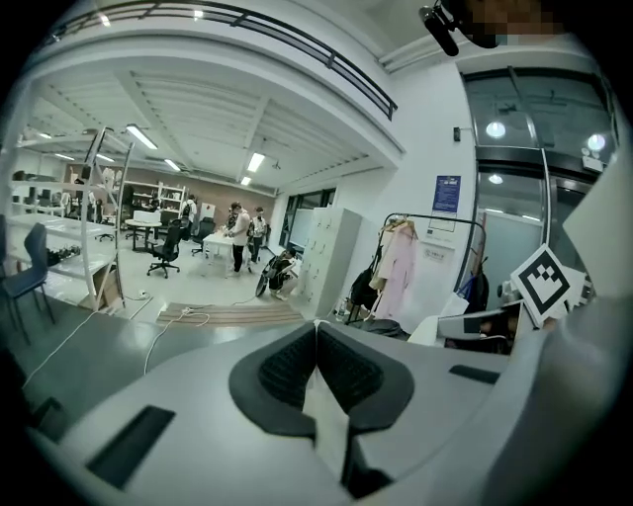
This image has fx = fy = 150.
depth at the spot at pixel (x=220, y=241) (feet) = 14
camera proximity the spot at pixel (x=238, y=231) vs the spot at pixel (x=406, y=315) = spot at pixel (x=406, y=315)
the spot at pixel (x=221, y=133) z distance from camera (feet) = 10
depth separation the spot at pixel (x=306, y=350) to the spot at pixel (x=292, y=319) (feet) = 9
camera range to the spot at pixel (x=439, y=203) (feet) = 7
Euclidean distance the spot at pixel (x=221, y=133) to the spot at pixel (x=439, y=203) (feet) = 18
